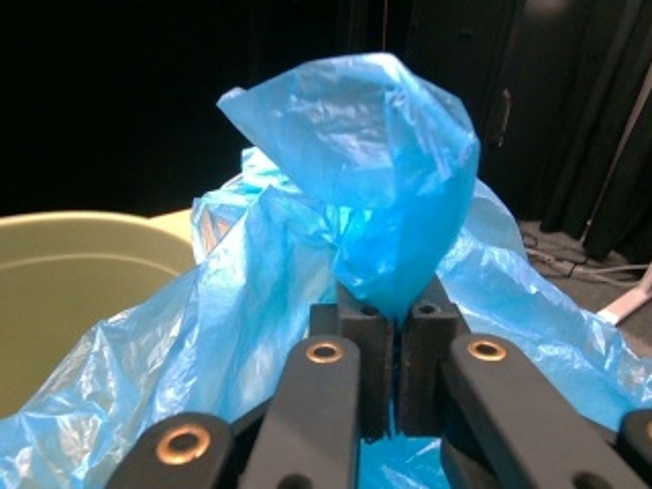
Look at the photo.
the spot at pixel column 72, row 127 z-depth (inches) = 48
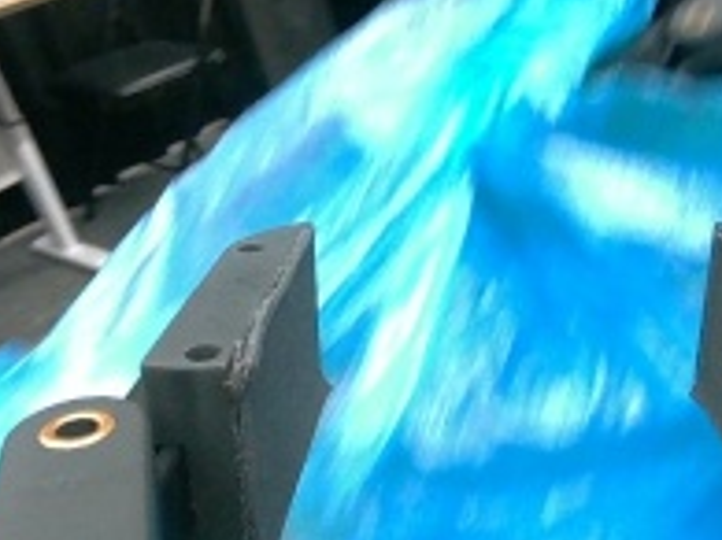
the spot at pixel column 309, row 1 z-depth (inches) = 62
